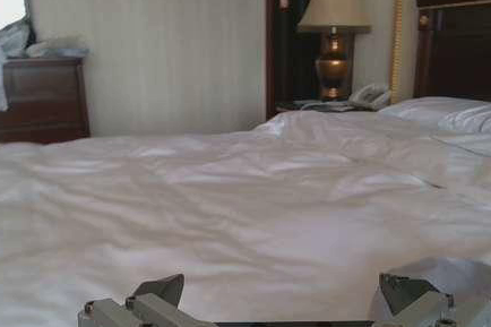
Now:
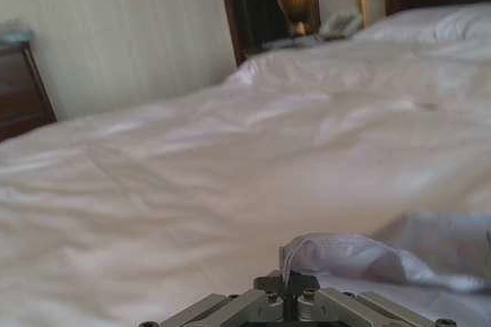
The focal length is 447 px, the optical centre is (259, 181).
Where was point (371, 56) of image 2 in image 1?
[393, 131]
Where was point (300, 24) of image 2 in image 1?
[332, 89]
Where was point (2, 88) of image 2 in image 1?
[49, 95]
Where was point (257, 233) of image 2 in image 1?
[269, 263]
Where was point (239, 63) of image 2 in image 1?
[270, 114]
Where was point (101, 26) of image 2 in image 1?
[149, 56]
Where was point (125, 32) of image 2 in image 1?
[169, 65]
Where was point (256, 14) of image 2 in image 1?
[293, 71]
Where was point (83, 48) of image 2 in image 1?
[128, 72]
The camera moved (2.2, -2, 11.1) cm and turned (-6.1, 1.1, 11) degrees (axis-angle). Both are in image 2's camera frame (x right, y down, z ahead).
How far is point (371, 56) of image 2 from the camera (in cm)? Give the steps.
In image 1: (393, 131)
Lens distortion: small
Corrected for the turn = (393, 131) rotated by (6.1, -1.1, -11) degrees = (370, 58)
Parallax in y = 58 − 56 = 2 px, too small to triangulate
Depth by eye ≈ 131.6 cm
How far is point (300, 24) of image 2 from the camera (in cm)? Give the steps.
In image 1: (332, 89)
Lens distortion: small
Corrected for the turn = (332, 89) rotated by (6.1, -1.1, -11) degrees = (301, 27)
Parallax in y = 27 − 24 = 3 px, too small to triangulate
Depth by eye ≈ 255.4 cm
